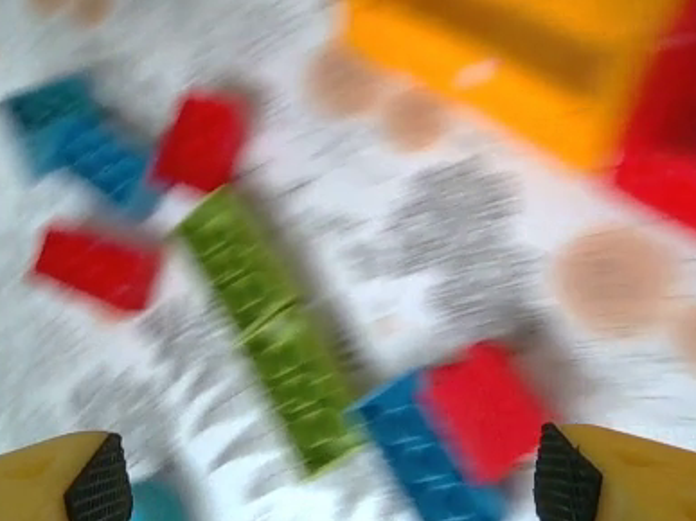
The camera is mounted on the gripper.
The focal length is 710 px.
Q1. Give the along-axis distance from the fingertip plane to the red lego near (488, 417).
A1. Something like 4.7 inches.

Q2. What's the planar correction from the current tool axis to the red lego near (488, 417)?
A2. You'd move 2.3 inches to the right and 4.1 inches down.

